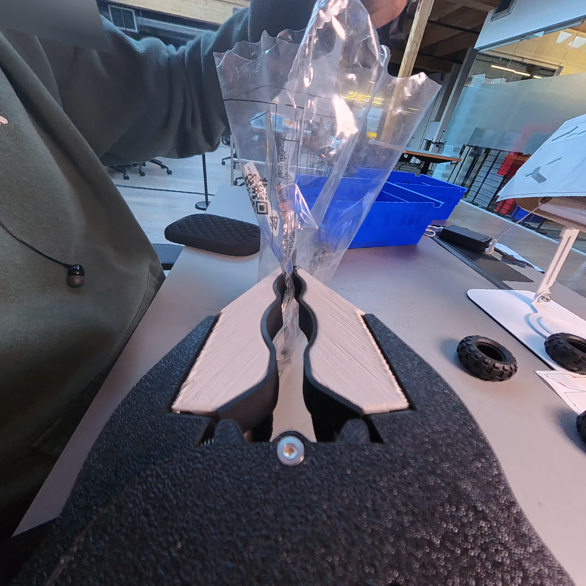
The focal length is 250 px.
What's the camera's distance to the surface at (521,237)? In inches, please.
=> Its depth is about 129.4 in.
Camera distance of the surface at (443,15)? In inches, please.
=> Approximately 193.3 in.
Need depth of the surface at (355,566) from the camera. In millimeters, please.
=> Roughly 38 mm from the viewpoint.
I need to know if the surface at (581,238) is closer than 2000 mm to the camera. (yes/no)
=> No
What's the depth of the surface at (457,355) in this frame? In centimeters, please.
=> Maybe 29.9 cm.
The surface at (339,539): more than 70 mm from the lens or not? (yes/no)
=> No
